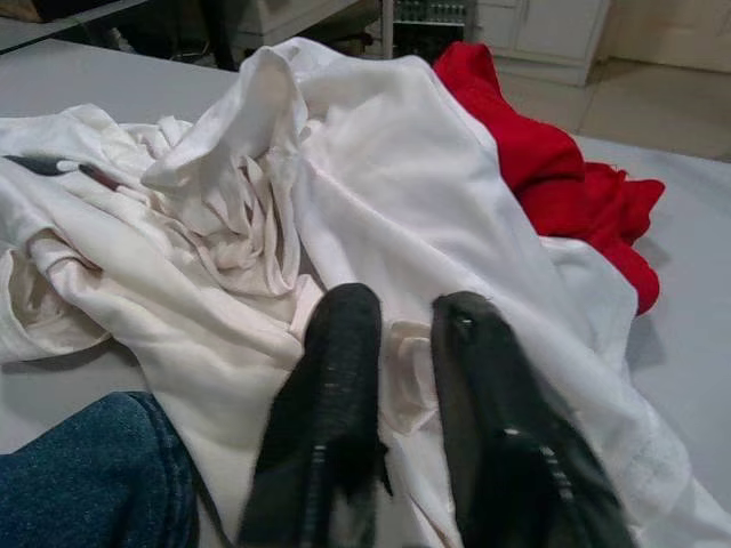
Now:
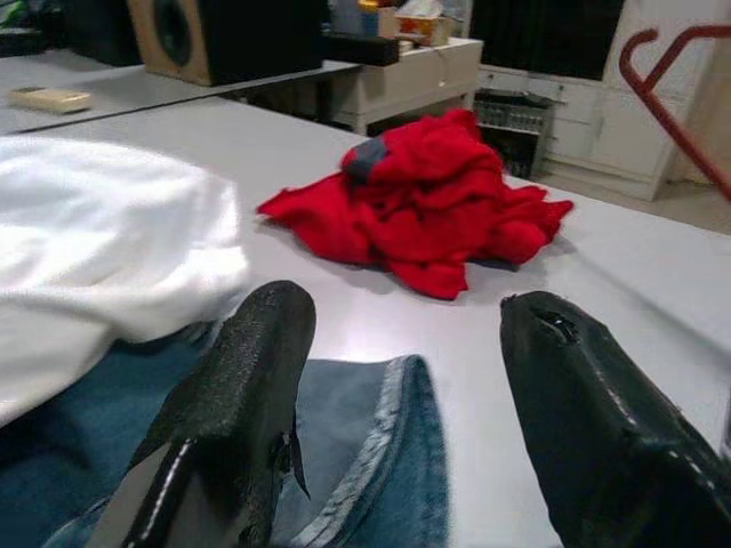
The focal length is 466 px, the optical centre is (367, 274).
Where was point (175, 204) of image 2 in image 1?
out of view
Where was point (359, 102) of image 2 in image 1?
[260, 17]
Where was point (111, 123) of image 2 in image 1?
out of view
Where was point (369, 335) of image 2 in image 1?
out of view
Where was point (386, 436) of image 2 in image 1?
out of view
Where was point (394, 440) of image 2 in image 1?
out of view
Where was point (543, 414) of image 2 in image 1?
on the gripper
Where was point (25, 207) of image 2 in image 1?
out of view
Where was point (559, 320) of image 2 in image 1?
on the gripper
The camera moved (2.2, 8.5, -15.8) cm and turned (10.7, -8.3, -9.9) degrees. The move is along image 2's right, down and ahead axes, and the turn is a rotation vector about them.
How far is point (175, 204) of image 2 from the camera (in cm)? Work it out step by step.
Match in image 1: out of view, so can't triangulate
Estimated depth ≈ 22.1 cm
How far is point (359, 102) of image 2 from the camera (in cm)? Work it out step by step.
Match in image 1: (260, 17)
Lens distortion: small
Without the rotation = (260, 17) rotated by (-10.7, 8.3, 9.9) degrees = (369, 116)
Shift in y = 116 - 102 = 14 px
Pixels from centre = 116 - 274 = -158 px
Depth = (focal length * move down - pixels from centre * move ahead) / shift = (466 * 8.5 - (-158) * (-15.8)) / 14 = (3961 - 2496.4) / 14 = 1464.6 / 14 = 104.6 cm
